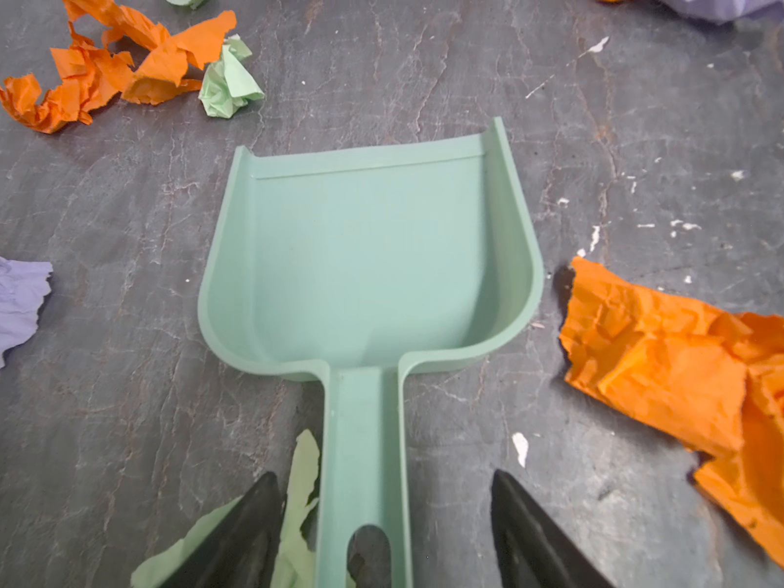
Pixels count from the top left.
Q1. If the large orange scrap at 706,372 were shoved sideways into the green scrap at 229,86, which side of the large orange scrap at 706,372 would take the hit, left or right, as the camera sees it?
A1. left

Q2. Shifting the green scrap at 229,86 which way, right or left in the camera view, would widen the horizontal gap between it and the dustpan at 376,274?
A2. left

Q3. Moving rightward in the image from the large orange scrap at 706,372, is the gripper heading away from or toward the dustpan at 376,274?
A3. away from

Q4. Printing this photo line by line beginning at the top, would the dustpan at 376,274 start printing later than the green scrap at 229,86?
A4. yes

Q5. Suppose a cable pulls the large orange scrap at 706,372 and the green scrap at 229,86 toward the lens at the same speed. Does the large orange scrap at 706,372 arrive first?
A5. yes

